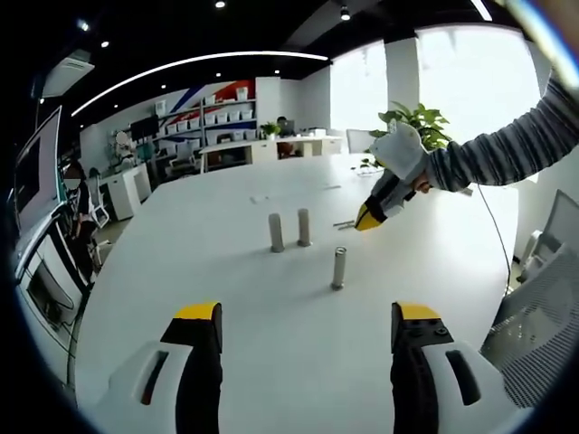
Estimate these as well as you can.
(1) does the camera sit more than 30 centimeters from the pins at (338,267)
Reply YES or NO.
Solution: NO
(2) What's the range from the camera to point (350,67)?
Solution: It's roughly 295.6 centimeters from the lens.
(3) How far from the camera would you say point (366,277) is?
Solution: Looks like 26.7 centimeters.
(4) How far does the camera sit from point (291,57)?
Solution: It's about 357.3 centimeters away.
